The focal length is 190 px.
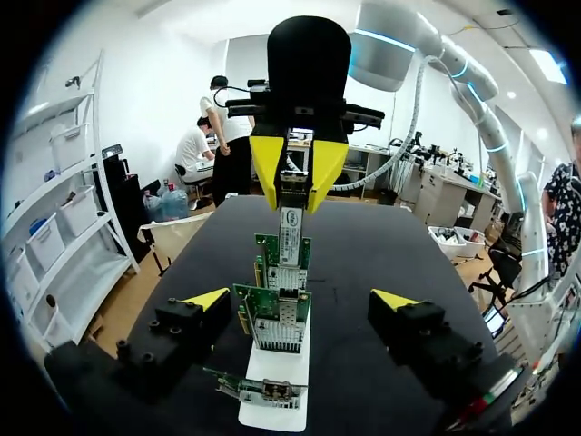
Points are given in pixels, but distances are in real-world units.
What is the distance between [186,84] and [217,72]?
642mm

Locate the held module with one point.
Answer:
[290,232]

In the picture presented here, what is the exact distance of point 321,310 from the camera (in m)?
0.294

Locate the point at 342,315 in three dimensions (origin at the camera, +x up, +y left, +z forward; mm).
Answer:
(-155, -72, 285)

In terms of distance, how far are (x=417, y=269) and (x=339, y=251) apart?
19.6 centimetres

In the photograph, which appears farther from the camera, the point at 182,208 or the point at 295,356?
the point at 182,208

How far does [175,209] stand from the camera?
63.69 inches

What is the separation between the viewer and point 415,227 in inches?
21.25

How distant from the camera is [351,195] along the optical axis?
274.8 centimetres

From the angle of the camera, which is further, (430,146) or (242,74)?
(242,74)

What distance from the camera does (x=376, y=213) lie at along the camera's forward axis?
0.603m

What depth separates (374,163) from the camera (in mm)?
2549

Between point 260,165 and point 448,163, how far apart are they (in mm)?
3208

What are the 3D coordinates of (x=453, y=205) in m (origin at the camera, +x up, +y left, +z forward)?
(0.172, -1.608, 1.510)

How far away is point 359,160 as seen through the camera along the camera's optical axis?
2.581 meters

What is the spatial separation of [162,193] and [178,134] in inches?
42.07

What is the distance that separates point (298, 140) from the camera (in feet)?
7.864
